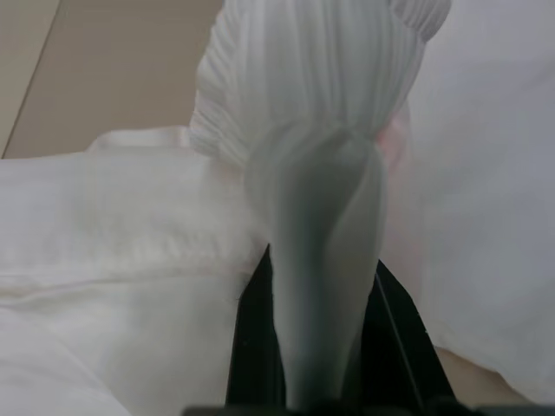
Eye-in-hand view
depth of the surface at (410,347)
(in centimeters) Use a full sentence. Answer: The camera is separated from the surface at (410,347) by 6.1 centimeters.
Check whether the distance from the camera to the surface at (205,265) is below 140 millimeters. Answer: yes
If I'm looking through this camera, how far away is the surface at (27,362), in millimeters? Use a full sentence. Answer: The surface at (27,362) is at a depth of 114 millimeters.
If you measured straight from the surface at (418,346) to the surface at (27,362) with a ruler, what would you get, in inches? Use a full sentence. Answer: The surface at (418,346) and the surface at (27,362) are 4.9 inches apart.
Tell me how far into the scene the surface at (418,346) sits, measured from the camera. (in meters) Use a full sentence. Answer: Relative to the camera, the surface at (418,346) sits at a depth of 0.062 meters.
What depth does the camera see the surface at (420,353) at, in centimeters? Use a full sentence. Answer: Seen from the camera, the surface at (420,353) lies at a depth of 6.1 centimeters.
